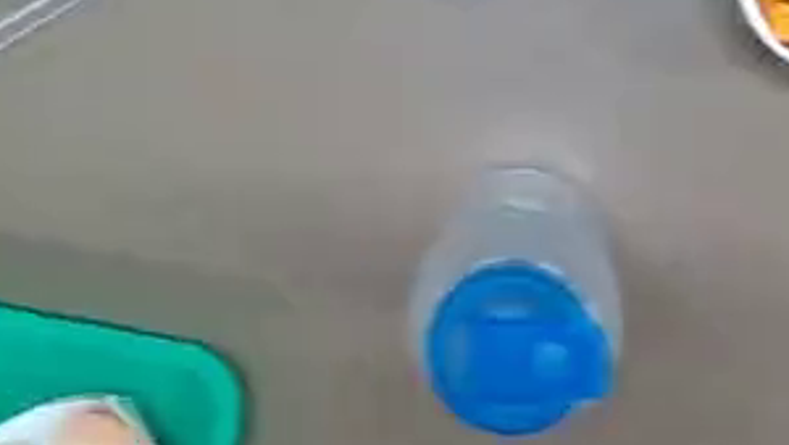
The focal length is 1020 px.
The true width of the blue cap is 6.2 cm.
